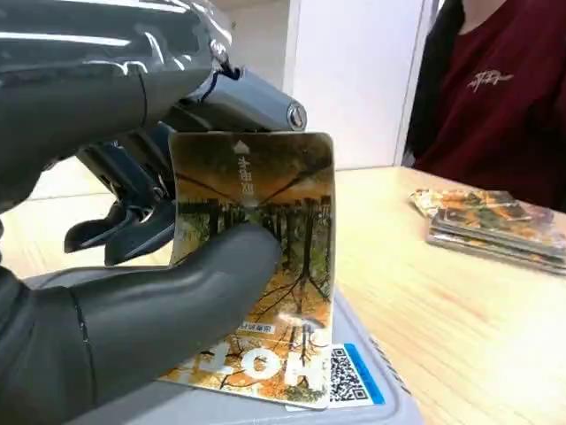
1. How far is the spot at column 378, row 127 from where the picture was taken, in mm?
469 mm.
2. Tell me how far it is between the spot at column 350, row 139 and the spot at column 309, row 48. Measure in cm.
11.5 cm.
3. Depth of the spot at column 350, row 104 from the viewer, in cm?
43.3 cm.
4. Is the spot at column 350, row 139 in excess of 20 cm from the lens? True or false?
True.
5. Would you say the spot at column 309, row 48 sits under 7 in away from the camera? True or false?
False.
